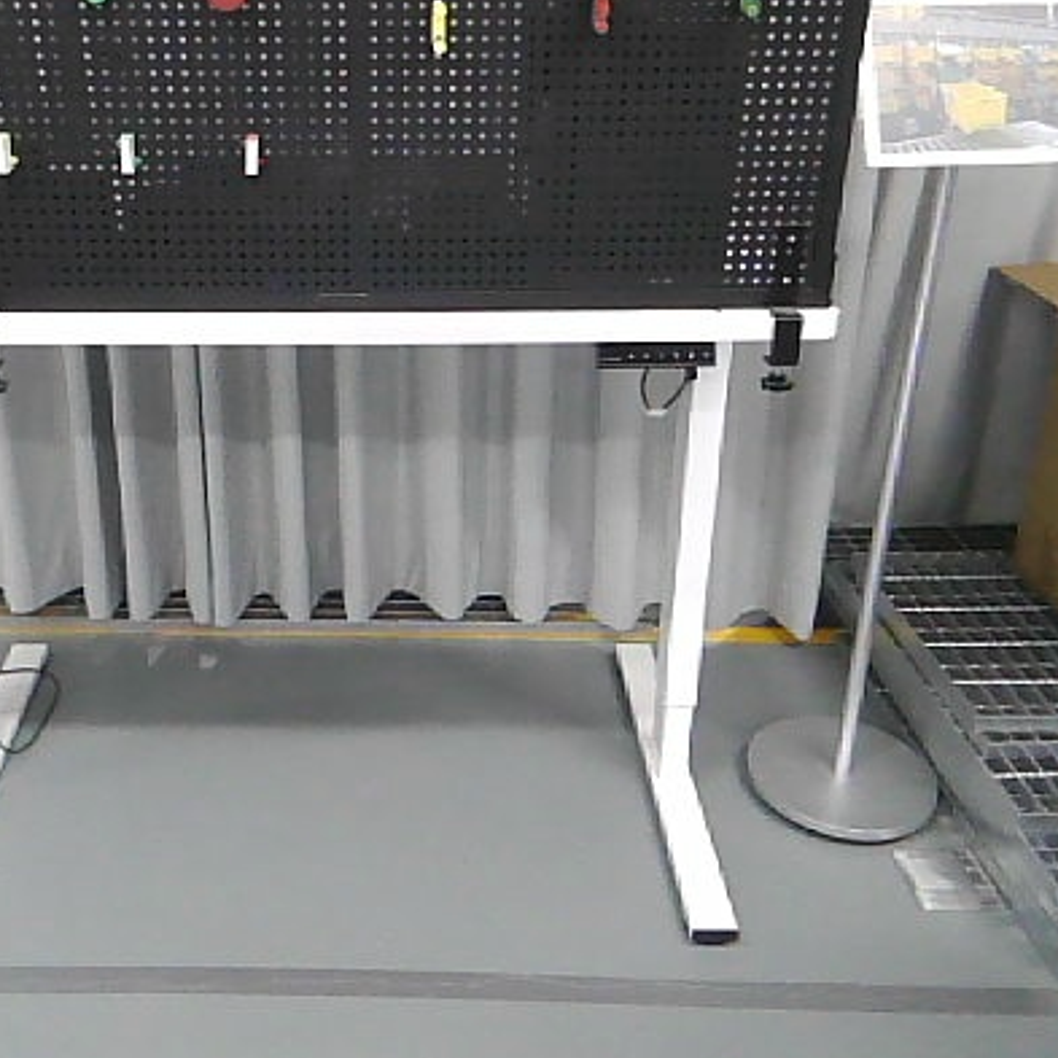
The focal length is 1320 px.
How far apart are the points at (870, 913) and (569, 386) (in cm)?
94.0
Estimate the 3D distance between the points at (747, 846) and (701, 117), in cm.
106.7
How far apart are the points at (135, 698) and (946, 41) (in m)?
1.572
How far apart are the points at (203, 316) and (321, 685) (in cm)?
99.7
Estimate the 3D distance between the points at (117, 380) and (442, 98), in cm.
103.3
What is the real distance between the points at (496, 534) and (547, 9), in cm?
119.7
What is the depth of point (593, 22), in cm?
130.6
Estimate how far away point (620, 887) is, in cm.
185.0
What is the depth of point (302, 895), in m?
1.827
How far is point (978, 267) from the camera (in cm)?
224.3
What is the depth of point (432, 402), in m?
2.211
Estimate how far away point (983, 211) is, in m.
2.180
